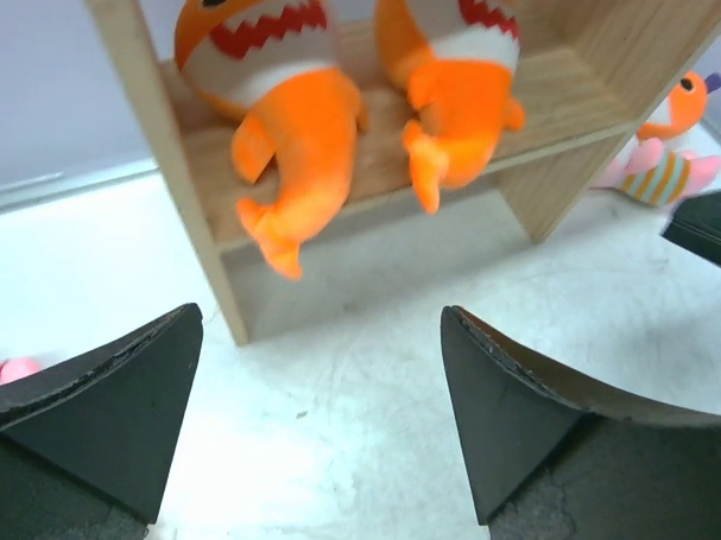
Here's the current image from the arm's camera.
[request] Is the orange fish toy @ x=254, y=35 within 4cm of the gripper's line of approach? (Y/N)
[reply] N
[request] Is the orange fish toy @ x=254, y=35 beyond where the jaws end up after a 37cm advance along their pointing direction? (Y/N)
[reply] N
